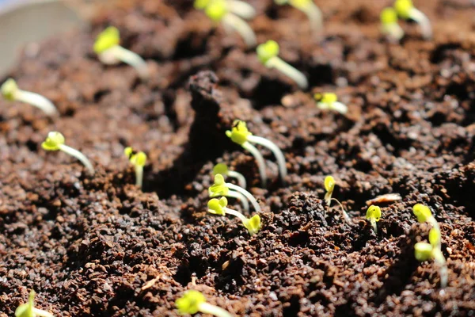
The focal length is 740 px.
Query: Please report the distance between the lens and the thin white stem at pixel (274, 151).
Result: I'd say 7.2in.
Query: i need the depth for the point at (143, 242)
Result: The depth is 6.6in.
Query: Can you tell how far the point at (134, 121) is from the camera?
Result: It's about 8.4in away.
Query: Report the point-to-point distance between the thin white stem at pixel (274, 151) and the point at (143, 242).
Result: Best guess: 1.5in.
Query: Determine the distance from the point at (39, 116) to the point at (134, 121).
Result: Roughly 1.1in in a straight line.
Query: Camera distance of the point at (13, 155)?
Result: 8.1in from the camera.
